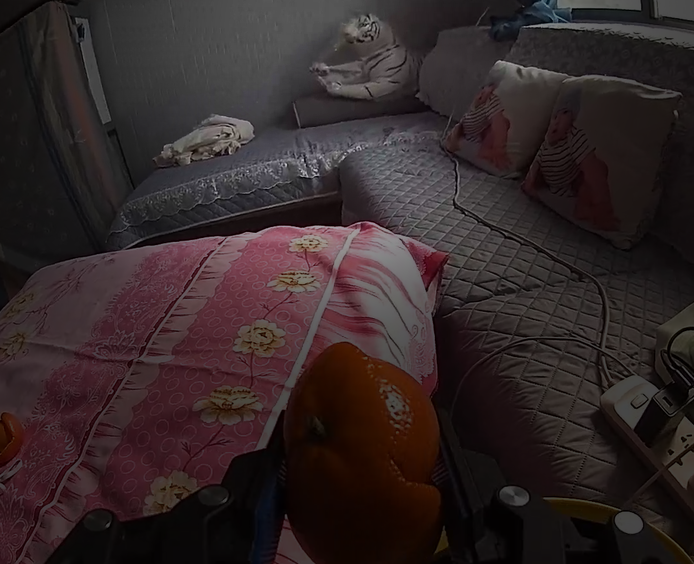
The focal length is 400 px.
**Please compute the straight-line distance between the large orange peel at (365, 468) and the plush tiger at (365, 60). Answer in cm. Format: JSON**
{"estimate_cm": 223}

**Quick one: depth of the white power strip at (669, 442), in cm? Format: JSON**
{"estimate_cm": 28}

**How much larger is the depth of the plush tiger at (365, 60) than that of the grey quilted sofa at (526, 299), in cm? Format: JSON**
{"estimate_cm": 136}

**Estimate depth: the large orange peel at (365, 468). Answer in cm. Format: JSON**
{"estimate_cm": 8}

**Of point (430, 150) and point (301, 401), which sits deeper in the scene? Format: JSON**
{"estimate": "point (430, 150)"}

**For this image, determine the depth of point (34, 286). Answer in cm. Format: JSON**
{"estimate_cm": 60}

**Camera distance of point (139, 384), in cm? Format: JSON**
{"estimate_cm": 34}

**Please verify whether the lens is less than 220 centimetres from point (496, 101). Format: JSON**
{"estimate": true}

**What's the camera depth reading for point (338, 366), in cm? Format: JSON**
{"estimate_cm": 10}

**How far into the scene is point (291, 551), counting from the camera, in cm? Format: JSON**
{"estimate_cm": 21}

